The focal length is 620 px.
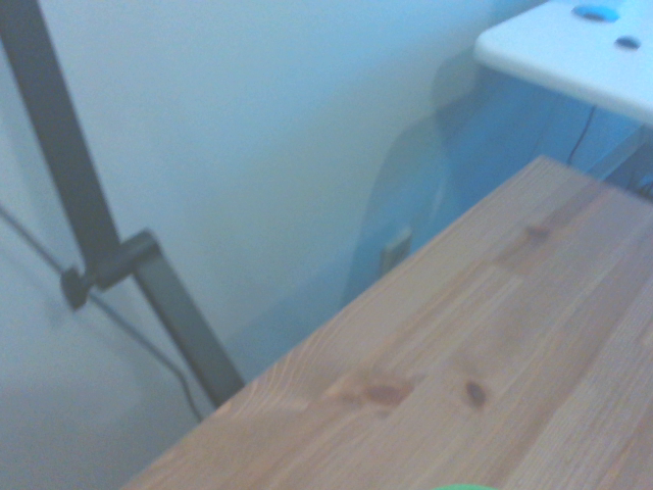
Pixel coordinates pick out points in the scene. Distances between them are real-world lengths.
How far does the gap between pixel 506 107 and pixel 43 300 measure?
2.978 feet

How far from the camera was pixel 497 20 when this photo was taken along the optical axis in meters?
1.00

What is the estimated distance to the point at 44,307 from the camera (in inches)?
24.24

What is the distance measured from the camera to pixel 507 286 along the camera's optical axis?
50.6cm

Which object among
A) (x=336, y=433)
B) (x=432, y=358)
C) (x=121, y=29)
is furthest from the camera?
(x=121, y=29)

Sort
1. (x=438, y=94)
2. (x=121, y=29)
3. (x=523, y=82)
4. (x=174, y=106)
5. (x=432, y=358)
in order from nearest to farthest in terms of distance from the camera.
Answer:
(x=432, y=358), (x=121, y=29), (x=174, y=106), (x=438, y=94), (x=523, y=82)

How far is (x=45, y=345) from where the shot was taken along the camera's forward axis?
25.10 inches

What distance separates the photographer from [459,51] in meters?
0.96

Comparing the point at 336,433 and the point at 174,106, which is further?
the point at 174,106

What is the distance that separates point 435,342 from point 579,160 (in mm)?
1339

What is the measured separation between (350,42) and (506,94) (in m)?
0.50

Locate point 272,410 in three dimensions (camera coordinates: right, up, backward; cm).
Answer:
(-3.3, -10.5, -40.8)

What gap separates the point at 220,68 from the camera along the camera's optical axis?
643 millimetres

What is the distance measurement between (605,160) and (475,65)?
0.95m

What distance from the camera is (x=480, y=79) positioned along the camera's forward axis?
105.3 centimetres

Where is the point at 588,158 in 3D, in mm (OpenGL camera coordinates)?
(711, 252, -1674)

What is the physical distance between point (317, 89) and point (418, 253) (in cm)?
32.2

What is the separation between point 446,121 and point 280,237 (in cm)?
38.2

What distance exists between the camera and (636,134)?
1.89 m

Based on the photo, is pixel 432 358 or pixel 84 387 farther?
pixel 84 387

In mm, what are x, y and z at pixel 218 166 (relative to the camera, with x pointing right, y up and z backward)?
(-120, 98, -708)

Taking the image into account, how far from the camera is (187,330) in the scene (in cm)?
47.1

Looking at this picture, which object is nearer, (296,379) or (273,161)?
(296,379)
